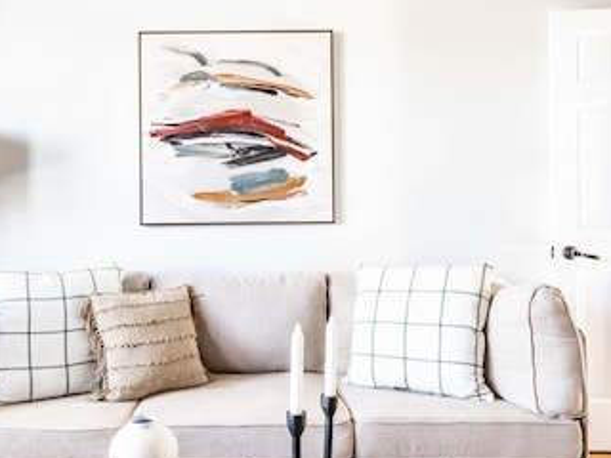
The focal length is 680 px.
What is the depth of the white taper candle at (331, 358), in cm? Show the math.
Edges: (332, 319), (330, 397)
True size ≈ 15.7 cm
Size in pixels = √((332 − 330)² + (397 − 319)²) = 78 px
Distance from the camera = focal length × true size ÷ size in pixels = 680 × 15.7 ÷ 78 = 136.9 cm
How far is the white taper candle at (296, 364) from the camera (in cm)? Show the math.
Edges: (297, 323), (296, 415)
True size ≈ 18.2 cm
Size in pixels = √((297 − 296)² + (415 − 323)²) = 92 px
Distance from the camera = focal length × true size ÷ size in pixels = 680 × 18.2 ÷ 92 = 134.5 cm
